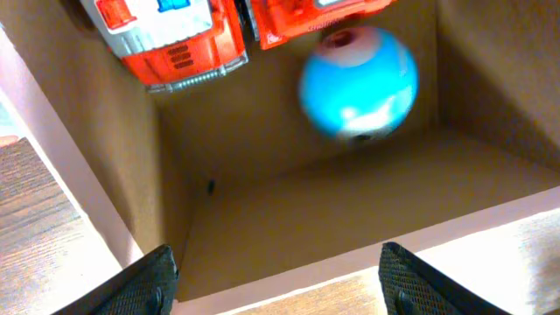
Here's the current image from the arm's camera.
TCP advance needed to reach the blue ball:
7.2 cm.
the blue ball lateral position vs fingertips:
3.9 cm to the right.
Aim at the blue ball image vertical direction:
Up.
